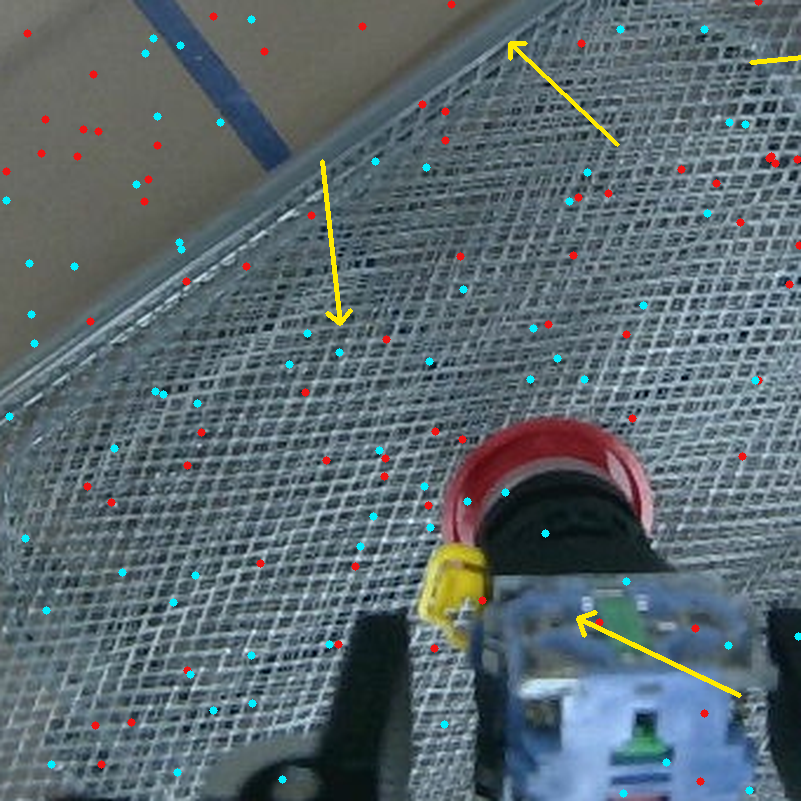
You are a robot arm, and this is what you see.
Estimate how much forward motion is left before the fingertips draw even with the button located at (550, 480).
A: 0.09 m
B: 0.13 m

A

